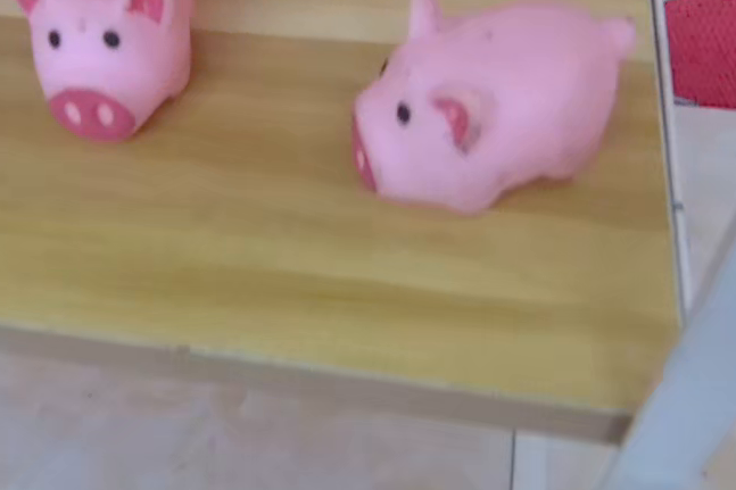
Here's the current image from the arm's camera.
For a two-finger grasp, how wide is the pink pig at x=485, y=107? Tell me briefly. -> About 41 mm.
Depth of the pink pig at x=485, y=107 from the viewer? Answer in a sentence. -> I'd estimate 126 mm.
